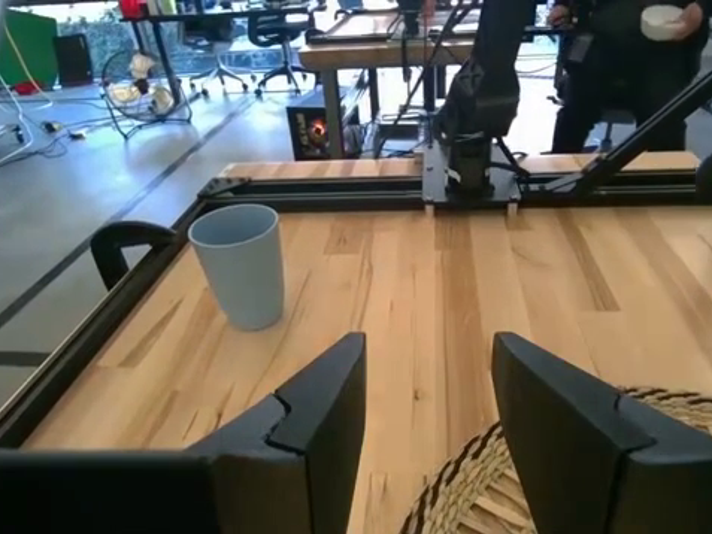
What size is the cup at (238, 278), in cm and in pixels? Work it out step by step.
Real size ≈ 12.0 cm
Edges: (231, 206), (243, 330)
Size in the image = √((243 − 231)² + (330 − 206)²) = 125 px
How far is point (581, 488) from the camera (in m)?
0.068
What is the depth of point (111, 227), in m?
0.578
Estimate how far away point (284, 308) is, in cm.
50.3
